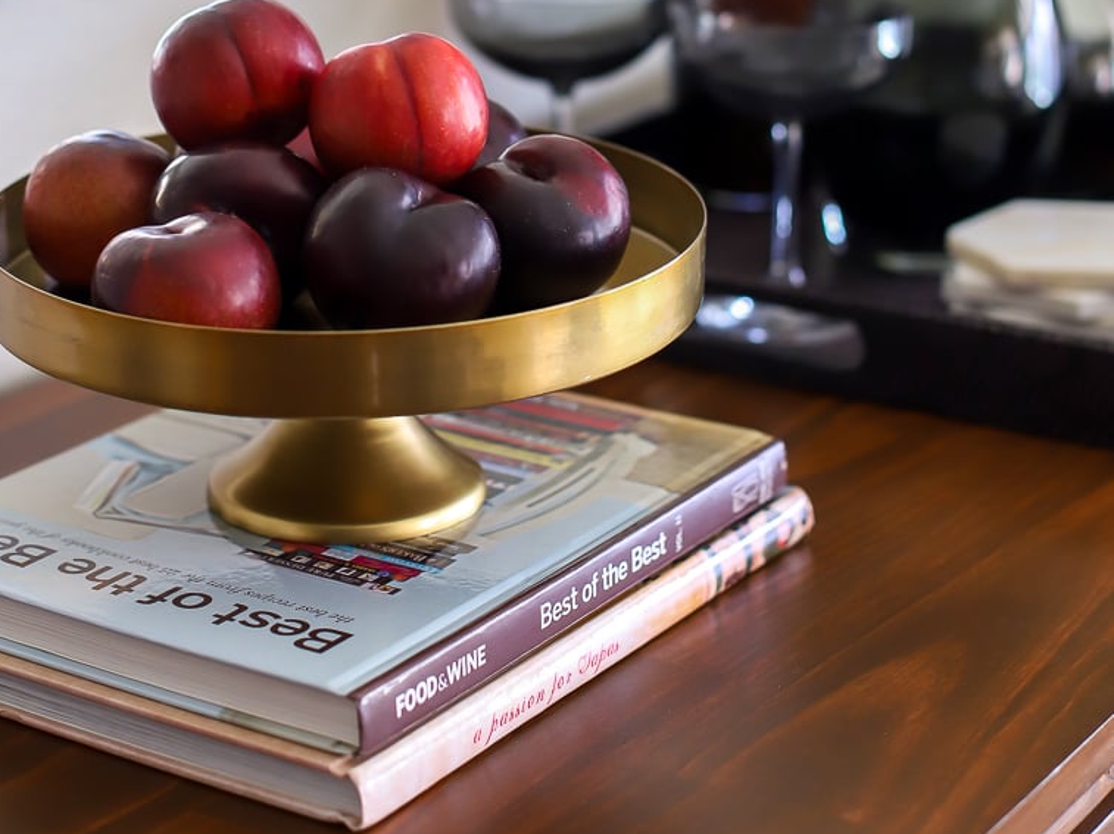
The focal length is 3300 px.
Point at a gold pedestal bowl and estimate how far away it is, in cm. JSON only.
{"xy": [353, 375], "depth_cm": 103.2}
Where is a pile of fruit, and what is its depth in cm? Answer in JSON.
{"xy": [323, 187], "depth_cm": 110.7}
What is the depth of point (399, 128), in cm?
109.6
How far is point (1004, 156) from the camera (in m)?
1.475
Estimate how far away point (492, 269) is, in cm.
106.3
